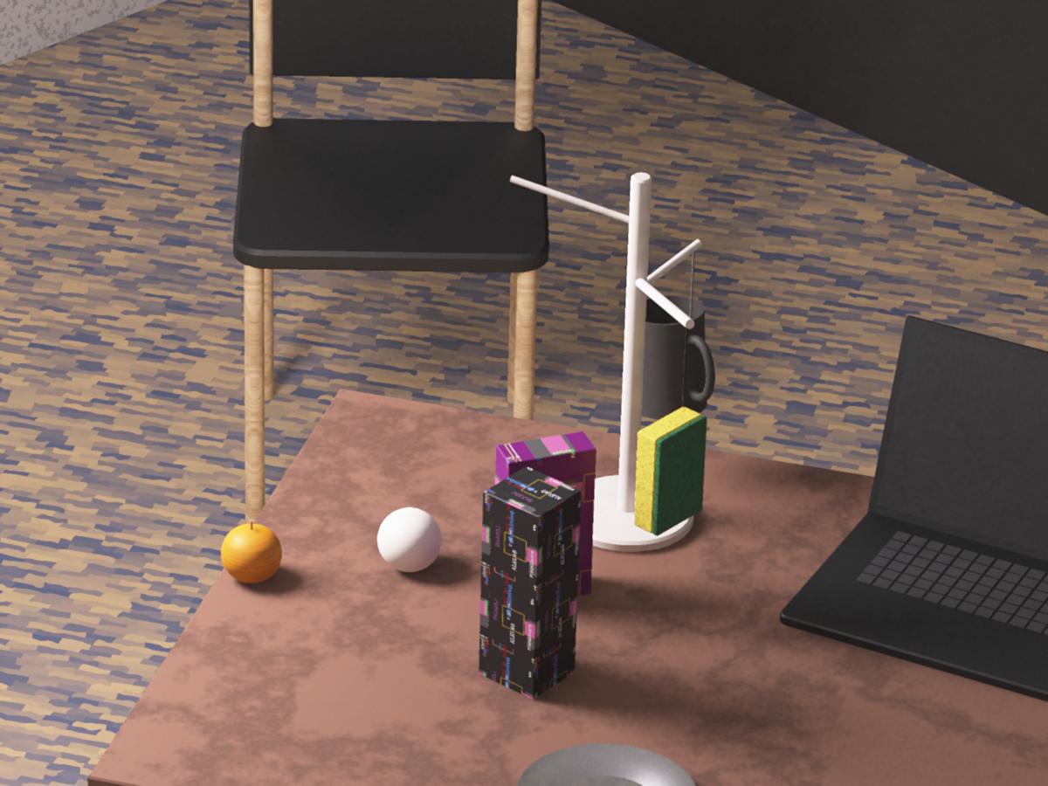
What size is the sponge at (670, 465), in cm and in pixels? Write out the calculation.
Physical size ≈ 12.0 cm
Endpoints: (667, 529), (673, 412)
Size in the image = √((673 − 667)² + (529 − 412)²) = 117 px
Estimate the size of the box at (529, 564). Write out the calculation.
Physical size ≈ 23.0 cm
Endpoints: (524, 695), (533, 469)
Size in the image = √((533 − 524)² + (695 − 469)²) = 226 px
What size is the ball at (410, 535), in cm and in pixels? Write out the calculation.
Physical size ≈ 6.5 cm
Endpoints: (410, 508), (410, 571)
Size in the image = 571 − 508 = 63 px
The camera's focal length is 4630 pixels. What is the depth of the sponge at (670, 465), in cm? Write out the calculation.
Distance = focal length × physical size ÷ size in the image = 4630 × 12.0 ÷ 117 = 474.9 cm
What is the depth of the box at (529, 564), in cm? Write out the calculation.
Distance = focal length × physical size ÷ size in the image = 4630 × 23.0 ÷ 226 = 471.2 cm
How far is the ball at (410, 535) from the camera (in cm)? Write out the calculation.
Distance = focal length × physical size ÷ size in the image = 4630 × 6.5 ÷ 63 = 477.7 cm
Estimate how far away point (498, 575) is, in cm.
458.7
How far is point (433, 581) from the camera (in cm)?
481.3
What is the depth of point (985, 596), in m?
4.791
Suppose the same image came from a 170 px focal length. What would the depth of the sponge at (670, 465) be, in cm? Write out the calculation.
Distance = focal length × physical size ÷ size in the image = 170 × 12.0 ÷ 117 = 17.4 cm
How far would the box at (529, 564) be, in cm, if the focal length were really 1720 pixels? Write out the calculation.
Distance = focal length × physical size ÷ size in the image = 1720 × 23.0 ÷ 226 = 175.0 cm
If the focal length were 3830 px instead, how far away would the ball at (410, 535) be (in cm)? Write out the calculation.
Distance = focal length × physical size ÷ size in the image = 3830 × 6.5 ÷ 63 = 395.2 cm
